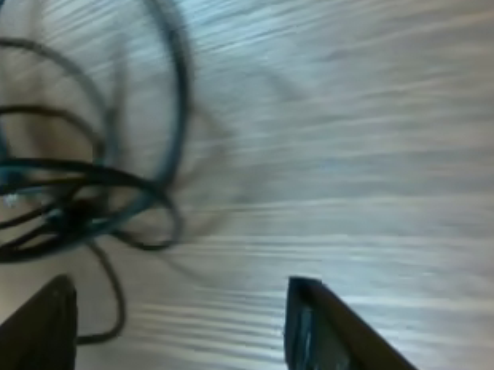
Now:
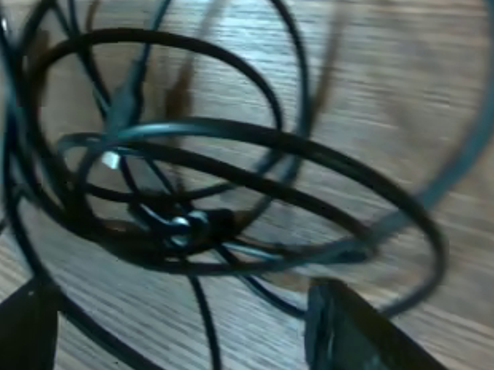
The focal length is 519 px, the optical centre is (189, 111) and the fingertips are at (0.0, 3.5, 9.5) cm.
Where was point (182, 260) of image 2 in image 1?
[71, 242]
